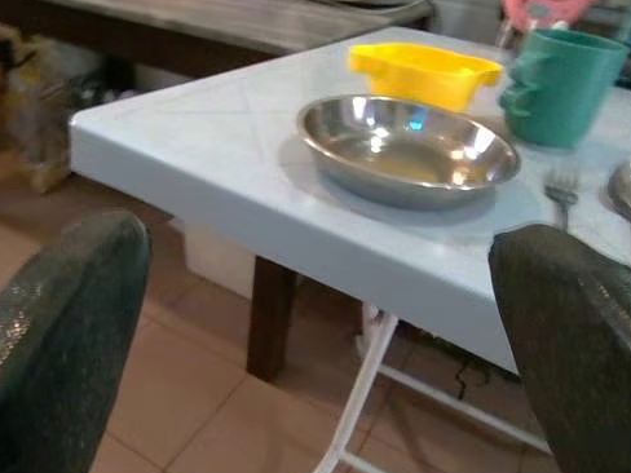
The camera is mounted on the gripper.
Depth of the surface at column 106, row 403 from the viewer, in cm? No need to be exact. Its depth is about 8 centimeters.
depth of the surface at column 325, row 98
(Unit: cm) No need to be exact. Looks like 41 centimeters.
Estimate how far from the lens the surface at column 566, row 299 is. (Unit: cm) No need to be exact. About 8 centimeters.
Between the surface at column 552, row 188 and the surface at column 287, row 328, which is at greater depth? It's the surface at column 287, row 328.
Distance, the surface at column 106, row 403 to the surface at column 566, row 299, in cm? No need to be exact. About 7 centimeters apart.
Find the distance between the surface at column 100, row 262 and the camera. (Unit: cm) No need to be exact. Its depth is about 8 centimeters.
how far apart the surface at column 440, row 140 and the surface at column 552, row 188
(Unit: cm) No need to be exact. Close to 9 centimeters.
what depth is the surface at column 440, row 140 at
(Unit: cm) No need to be exact. Roughly 42 centimeters.
